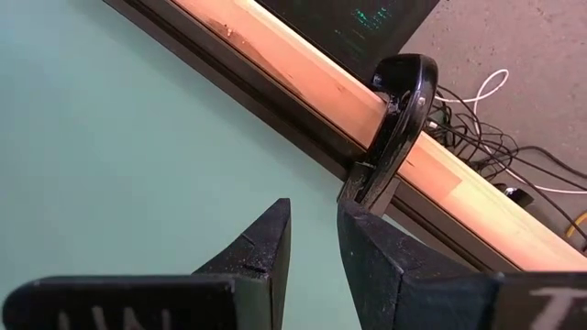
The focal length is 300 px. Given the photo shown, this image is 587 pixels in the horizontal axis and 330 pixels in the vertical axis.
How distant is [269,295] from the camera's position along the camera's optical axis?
6.1 cm

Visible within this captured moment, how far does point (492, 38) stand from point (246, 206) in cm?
93.6

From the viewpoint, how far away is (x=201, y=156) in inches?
7.26

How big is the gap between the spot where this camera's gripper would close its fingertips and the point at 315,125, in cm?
6.0

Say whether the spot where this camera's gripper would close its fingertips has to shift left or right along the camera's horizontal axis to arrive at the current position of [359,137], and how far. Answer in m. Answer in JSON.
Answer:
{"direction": "right", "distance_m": 0.025}

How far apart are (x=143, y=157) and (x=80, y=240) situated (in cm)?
8.8

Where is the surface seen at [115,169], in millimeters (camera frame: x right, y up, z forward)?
(-117, -2, 195)

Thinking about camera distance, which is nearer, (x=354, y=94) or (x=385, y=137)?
(x=385, y=137)

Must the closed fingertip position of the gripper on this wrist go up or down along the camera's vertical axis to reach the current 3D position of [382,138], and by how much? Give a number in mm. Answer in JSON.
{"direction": "up", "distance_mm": 31}

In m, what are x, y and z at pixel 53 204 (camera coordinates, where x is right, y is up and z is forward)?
(-0.170, -0.028, 0.210)

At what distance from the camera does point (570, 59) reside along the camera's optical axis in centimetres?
82.3

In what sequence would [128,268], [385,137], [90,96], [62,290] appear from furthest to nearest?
[128,268] > [90,96] > [385,137] > [62,290]

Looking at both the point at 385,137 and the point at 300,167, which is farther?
the point at 300,167

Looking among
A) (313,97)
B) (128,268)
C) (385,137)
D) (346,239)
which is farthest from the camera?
(128,268)

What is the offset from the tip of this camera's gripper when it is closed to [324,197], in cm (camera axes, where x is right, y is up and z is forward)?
(0.8, -0.1, 7.0)

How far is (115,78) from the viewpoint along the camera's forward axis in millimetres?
179

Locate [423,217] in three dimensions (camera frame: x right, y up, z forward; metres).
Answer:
(0.070, -0.028, 0.161)

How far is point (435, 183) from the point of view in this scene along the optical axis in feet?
0.546

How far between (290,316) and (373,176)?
0.123 meters

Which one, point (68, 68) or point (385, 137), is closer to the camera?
point (385, 137)

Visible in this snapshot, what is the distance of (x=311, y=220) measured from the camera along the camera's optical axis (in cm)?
18.4

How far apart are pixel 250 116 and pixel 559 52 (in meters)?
1.038

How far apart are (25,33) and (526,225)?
32.1 centimetres

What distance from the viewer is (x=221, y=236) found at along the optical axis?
0.646ft

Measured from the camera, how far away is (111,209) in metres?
0.204

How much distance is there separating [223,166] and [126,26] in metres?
0.097

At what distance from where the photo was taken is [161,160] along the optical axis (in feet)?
0.620
